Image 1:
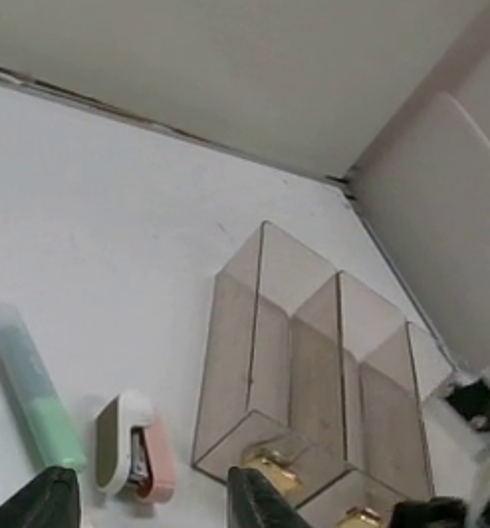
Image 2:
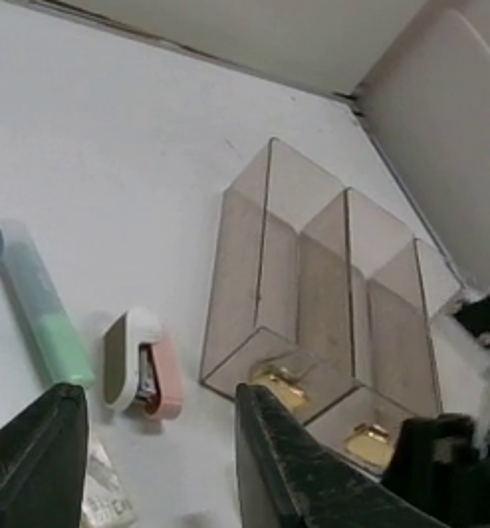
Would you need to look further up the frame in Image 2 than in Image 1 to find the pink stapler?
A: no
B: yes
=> B
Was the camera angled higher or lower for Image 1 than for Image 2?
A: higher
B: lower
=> A
